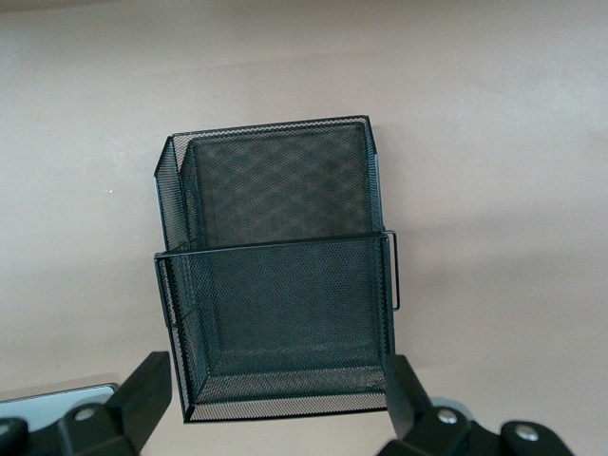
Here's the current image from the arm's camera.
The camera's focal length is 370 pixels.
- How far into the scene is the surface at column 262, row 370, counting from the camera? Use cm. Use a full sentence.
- The camera is separated from the surface at column 262, row 370 by 52.3 cm.
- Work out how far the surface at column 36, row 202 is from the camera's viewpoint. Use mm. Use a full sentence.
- The distance between the lens and the surface at column 36, row 202 is 543 mm.
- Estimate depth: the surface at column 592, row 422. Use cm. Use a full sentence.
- In this image, the depth of the surface at column 592, row 422 is roughly 57.1 cm.
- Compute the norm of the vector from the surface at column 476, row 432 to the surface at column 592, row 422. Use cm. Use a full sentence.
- The Euclidean distance from the surface at column 476, row 432 to the surface at column 592, row 422 measures 66.1 cm.
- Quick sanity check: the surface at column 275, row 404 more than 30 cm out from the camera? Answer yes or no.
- yes
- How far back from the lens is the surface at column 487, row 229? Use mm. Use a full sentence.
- From where the picture was taken, the surface at column 487, row 229 is about 531 mm away.
